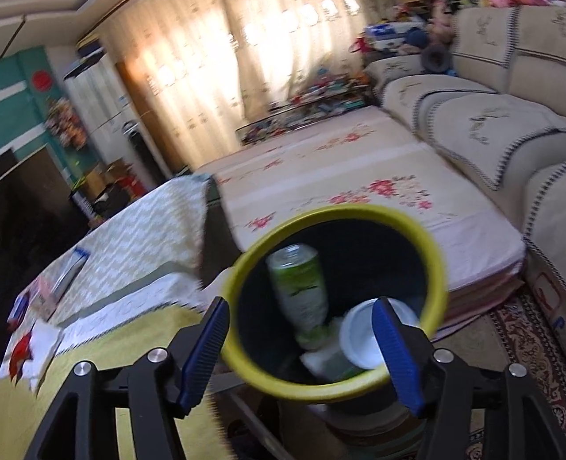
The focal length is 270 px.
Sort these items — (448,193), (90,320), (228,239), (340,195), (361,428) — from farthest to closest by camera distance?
(340,195) > (448,193) > (228,239) > (361,428) > (90,320)

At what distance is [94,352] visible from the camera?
0.237 meters

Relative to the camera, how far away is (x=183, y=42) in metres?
2.201

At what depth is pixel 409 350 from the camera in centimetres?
7.4

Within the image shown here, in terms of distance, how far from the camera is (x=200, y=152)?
290.4 centimetres

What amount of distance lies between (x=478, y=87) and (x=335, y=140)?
1.075 metres

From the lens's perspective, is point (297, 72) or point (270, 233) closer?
point (270, 233)

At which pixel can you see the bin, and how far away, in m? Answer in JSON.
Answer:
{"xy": [433, 255], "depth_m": 0.228}

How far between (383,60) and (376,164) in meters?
1.038

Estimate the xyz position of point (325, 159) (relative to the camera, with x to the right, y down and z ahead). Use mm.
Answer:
(262, -448, 1667)

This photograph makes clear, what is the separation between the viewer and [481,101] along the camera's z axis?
2.866 feet

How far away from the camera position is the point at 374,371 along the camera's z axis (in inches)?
6.83

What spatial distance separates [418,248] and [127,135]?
262.6 centimetres

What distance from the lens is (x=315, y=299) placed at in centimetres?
33.8

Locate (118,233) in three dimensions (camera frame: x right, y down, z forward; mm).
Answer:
(-318, 5, 459)

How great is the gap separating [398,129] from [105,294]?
1826 millimetres

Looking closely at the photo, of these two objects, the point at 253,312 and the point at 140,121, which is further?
the point at 140,121

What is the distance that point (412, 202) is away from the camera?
1.038 m
